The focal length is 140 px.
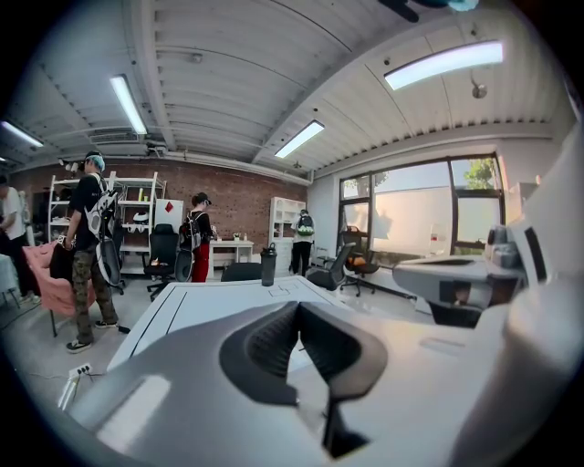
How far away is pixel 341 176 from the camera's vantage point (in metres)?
3.39

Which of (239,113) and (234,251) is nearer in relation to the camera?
(239,113)

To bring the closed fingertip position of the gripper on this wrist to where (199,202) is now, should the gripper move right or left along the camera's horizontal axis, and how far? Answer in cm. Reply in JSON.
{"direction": "left", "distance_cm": 129.7}

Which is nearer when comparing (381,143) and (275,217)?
(381,143)

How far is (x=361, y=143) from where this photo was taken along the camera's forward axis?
2.30m

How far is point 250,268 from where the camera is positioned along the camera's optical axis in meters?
1.10

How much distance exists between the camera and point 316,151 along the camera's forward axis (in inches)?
111.03

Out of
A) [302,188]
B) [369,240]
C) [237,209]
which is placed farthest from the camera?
[302,188]

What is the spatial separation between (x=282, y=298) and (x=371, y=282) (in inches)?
99.90

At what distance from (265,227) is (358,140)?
2.94 metres

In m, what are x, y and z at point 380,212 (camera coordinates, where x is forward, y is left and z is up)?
(2.666, -1.841, 0.407)

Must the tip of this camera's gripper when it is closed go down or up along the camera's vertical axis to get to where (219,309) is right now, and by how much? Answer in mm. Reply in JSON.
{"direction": "down", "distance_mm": 250}

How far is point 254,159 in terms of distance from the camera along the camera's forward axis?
9.623ft

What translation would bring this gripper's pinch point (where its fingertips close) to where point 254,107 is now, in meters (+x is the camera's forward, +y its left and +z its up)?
(1.452, 0.618, 1.898)

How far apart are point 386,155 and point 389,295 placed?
2.66 meters

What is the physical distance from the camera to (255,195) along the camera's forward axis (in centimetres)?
342.7

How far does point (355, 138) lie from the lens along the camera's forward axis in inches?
85.02

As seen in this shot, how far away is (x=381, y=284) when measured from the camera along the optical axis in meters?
2.28

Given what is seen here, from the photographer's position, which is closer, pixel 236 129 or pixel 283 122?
pixel 283 122

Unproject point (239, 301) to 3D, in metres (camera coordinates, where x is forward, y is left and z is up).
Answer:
(0.532, 0.242, -0.302)

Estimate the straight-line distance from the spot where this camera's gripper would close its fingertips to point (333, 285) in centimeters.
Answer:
160.7

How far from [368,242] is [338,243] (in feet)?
2.75

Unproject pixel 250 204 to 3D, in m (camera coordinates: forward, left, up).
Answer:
(3.359, 1.144, 0.691)

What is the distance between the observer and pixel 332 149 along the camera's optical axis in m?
2.65

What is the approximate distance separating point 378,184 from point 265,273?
3.10 meters

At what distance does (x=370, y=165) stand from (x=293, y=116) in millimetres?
1936

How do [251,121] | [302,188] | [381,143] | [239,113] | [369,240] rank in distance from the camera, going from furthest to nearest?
[302,188], [369,240], [381,143], [251,121], [239,113]
